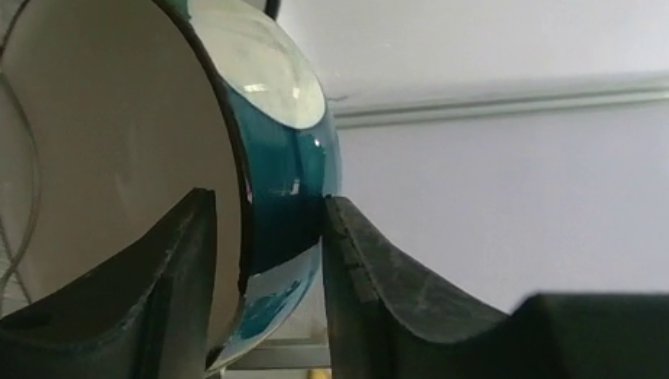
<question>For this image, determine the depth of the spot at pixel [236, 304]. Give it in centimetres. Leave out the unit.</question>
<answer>13.5</answer>
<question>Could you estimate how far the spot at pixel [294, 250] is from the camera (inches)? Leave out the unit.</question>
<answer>5.7</answer>
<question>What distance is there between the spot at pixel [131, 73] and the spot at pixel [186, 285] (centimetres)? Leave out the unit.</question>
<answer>6.4</answer>
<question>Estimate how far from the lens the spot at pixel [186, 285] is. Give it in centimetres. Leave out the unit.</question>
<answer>11.0</answer>
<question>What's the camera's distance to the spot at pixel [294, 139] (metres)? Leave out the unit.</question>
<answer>0.143</answer>
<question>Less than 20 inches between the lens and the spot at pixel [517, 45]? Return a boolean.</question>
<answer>false</answer>
